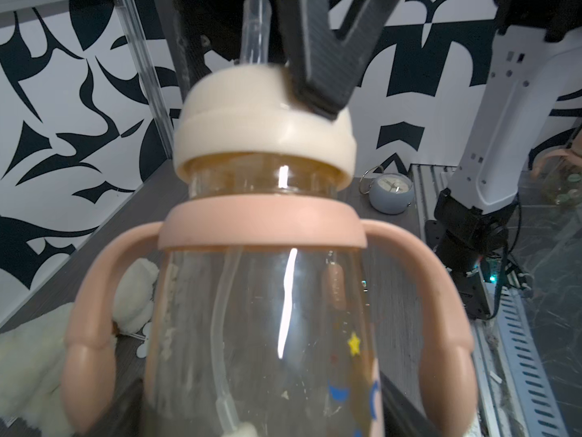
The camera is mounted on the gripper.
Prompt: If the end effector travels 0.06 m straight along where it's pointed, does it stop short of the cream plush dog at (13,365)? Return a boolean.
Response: true

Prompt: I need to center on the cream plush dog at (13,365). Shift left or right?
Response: left

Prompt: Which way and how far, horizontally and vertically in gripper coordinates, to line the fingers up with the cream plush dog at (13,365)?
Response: left 0.274 m, then down 0.174 m

